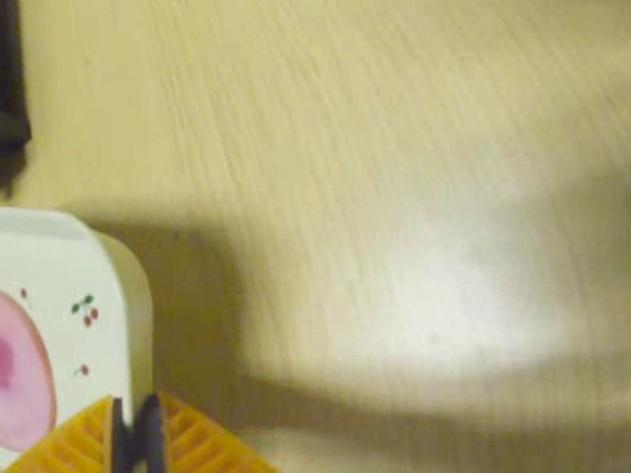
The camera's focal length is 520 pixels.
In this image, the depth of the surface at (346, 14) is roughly 18.2 centimeters.
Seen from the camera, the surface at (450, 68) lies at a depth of 16.5 centimeters.
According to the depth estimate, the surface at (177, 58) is 21.4 centimeters from the camera.
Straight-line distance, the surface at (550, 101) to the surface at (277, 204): 10.9 centimeters.
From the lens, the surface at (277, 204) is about 18.9 centimeters away.
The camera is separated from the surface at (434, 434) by 15.6 centimeters.
